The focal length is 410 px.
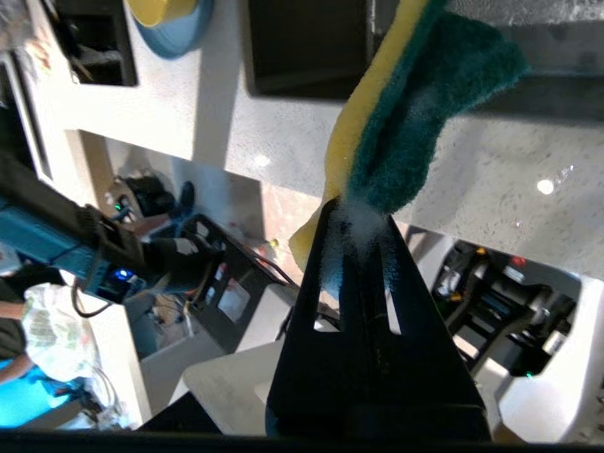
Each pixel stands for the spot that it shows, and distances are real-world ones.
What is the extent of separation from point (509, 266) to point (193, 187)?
193.6 cm

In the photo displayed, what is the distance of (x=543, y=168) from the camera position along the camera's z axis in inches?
10.55

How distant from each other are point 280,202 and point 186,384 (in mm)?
1624

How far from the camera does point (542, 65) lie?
0.436 m

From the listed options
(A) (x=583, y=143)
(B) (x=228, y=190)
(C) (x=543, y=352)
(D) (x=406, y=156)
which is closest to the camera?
(D) (x=406, y=156)

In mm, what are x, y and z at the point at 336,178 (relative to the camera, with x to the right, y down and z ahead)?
(9, -12, 102)

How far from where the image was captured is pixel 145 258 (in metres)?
0.582

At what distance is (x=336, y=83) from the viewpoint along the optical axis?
0.499m

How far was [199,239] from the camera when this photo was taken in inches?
26.89

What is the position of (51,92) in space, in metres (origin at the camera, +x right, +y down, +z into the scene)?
(-0.643, -0.345, 1.061)

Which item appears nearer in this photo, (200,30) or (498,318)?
(200,30)

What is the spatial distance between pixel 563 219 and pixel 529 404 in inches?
37.84

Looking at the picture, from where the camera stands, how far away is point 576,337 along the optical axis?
35.17 inches

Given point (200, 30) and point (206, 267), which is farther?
point (206, 267)

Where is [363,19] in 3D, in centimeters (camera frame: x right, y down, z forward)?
(8.4, -28.0, 54.7)

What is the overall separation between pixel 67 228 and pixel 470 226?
0.427 meters

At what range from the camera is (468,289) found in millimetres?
1056

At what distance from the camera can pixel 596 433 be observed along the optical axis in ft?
3.613

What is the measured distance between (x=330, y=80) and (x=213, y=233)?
0.316 m

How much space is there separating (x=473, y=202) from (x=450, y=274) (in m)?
0.846

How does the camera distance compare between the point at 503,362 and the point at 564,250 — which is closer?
the point at 564,250

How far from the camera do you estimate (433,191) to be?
0.336m

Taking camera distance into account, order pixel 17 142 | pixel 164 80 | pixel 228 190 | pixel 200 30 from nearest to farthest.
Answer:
pixel 200 30
pixel 164 80
pixel 17 142
pixel 228 190
